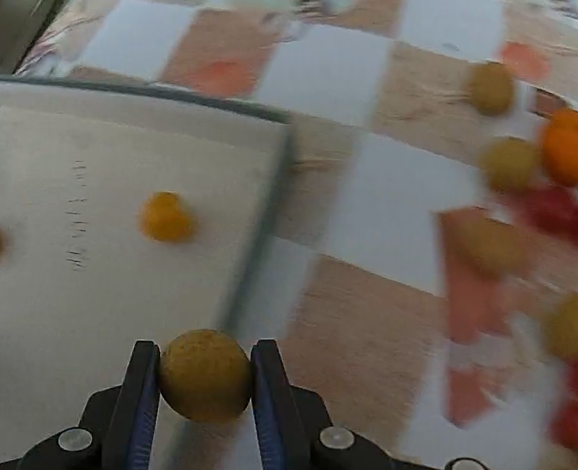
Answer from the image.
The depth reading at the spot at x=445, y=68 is 0.222 m.
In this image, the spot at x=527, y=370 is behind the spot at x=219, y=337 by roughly 0.051 m.
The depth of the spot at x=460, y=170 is 0.201 m.
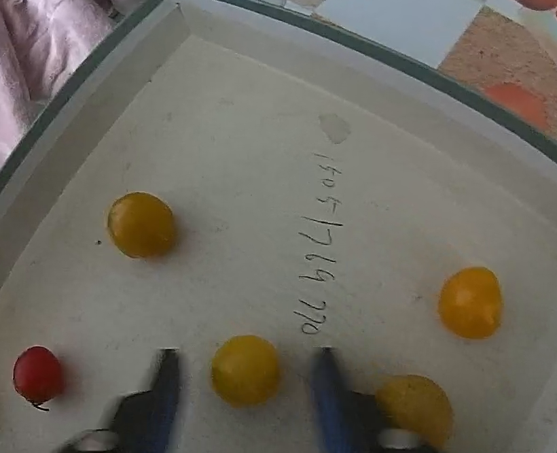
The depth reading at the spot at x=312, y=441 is 0.120 m.
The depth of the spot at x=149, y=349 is 0.138 m.
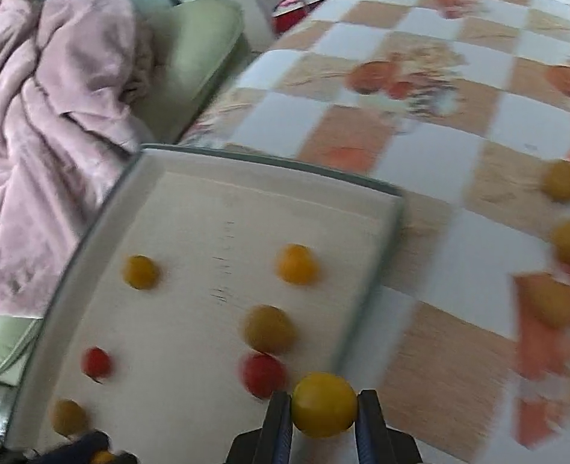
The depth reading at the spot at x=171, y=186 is 0.293 m.
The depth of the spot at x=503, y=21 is 0.304 m.
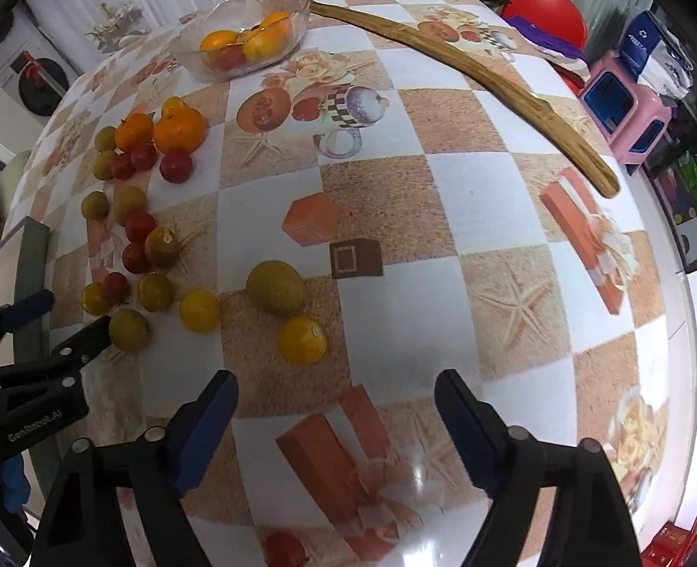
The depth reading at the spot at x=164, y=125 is 0.147 m.
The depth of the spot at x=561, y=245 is 0.141 m.
